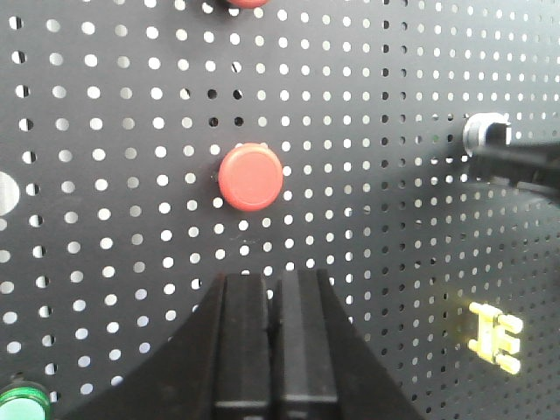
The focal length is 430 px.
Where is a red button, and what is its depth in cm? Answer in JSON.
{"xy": [249, 177], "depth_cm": 24.9}
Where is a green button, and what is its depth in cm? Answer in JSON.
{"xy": [26, 402], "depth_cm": 21.4}
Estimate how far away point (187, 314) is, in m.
0.262
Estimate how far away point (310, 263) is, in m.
0.298
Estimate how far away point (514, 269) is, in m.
0.401
